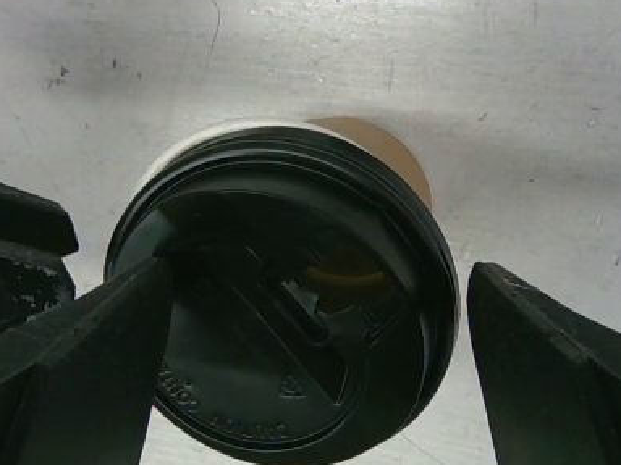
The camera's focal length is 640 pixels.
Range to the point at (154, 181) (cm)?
15.2 cm.
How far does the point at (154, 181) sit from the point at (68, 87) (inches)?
5.2 in.
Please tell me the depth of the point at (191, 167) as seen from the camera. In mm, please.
148 mm.
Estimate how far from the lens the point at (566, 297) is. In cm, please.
23.9 cm.
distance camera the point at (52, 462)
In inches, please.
3.5 in.
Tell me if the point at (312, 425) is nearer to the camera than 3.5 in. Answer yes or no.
No.
